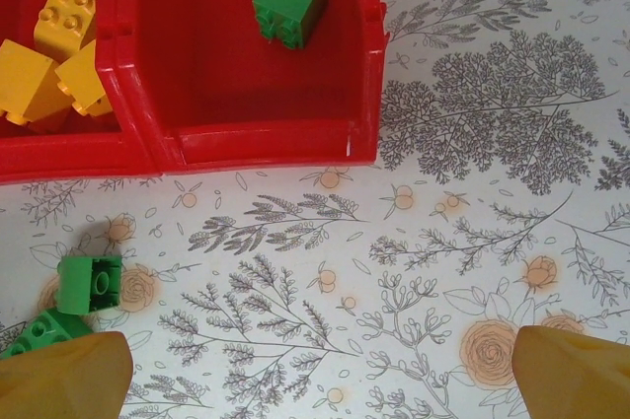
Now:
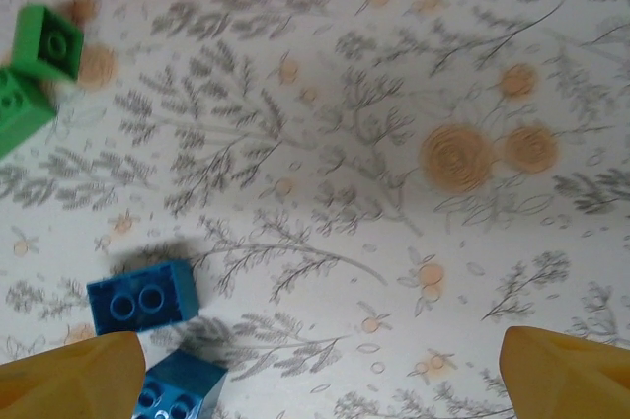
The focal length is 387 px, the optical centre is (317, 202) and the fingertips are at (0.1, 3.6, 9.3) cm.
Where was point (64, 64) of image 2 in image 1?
[107, 296]
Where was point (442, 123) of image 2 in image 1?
[477, 319]
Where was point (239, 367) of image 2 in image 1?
out of view
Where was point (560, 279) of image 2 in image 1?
out of view
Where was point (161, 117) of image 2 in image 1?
[208, 335]
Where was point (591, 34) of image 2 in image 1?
[601, 221]
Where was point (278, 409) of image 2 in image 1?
out of view
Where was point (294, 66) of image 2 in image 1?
[332, 274]
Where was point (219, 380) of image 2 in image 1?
out of view
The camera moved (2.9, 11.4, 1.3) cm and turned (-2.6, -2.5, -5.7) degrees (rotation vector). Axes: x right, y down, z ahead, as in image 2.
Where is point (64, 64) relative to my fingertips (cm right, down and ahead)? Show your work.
In image 1: (107, 296)
Lens distortion: small
Corrected for the turn = (107, 296) rotated by (2.6, 2.5, 5.7) degrees = (123, 256)
Shift in y = 256 − 64 = 192 px
Pixels from centre = 256 − 202 = 54 px
Depth = (focal length × move down − pixels from centre × move ahead) ÷ shift = (387 × 11.4 − 54 × 1.3) ÷ 192 = (4411.8 − 70.2) ÷ 192 = 4341.6 ÷ 192 = 22.6 cm
Right of the camera ≈ -15.0 cm
Down from the camera ≈ -8.2 cm
From the fingertips = (right, down, depth) − fingertips = (-15.0, -8.2, 22.6) − (0.1, 3.6, 9.3) = (-15.1, -11.8, 13.3) cm
Is that point where the fingertips would close? no
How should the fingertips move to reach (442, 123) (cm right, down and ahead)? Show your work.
In image 1: (477, 319)
Lens distortion: small
Corrected for the turn = (477, 319) rotated by (2.6, 2.5, 5.7) degrees = (483, 318)
Shift in y = 318 − 123 = 195 px
Pixels from centre = 318 − 202 = 116 px
Depth = (focal length × move down − pixels from centre × move ahead) ÷ shift = (387 × 11.4 − 116 × 1.3) ÷ 195 = (4411.8 − 150.8) ÷ 195 = 4261 ÷ 195 = 21.9 cm
Right of the camera = (x − centre x) × depth ÷ focal length = (442 − 317) × 21.9 ÷ 387 = 7.1 cm
Down from the camera = (y − centre y) × depth ÷ focal length = (123 − 202) × 21.9 ÷ 387 = -4.5 cm
From the fingertips = (right, down, depth) − fingertips = (7.1, -4.5, 21.9) − (0.1, 3.6, 9.3) = (7.0, -8.1, 12.6) cm
Is that point where the fingertips would close? no
